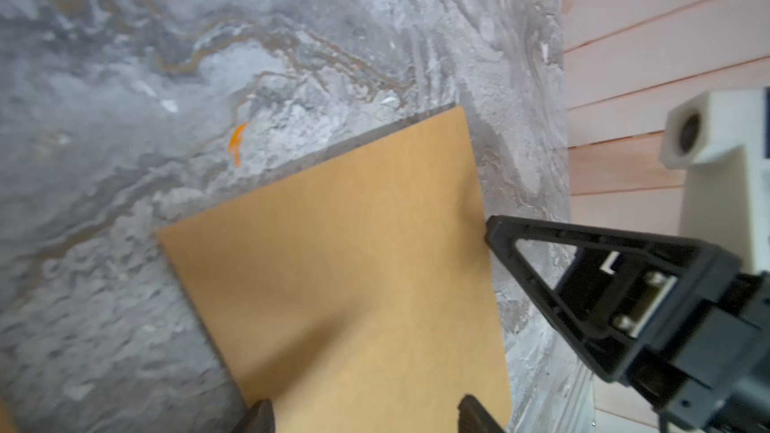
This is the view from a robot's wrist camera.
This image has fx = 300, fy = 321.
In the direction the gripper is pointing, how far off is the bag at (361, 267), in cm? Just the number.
4.5
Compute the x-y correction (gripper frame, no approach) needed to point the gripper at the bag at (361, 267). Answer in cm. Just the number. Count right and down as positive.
[-0.2, -2.2]
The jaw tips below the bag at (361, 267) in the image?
yes
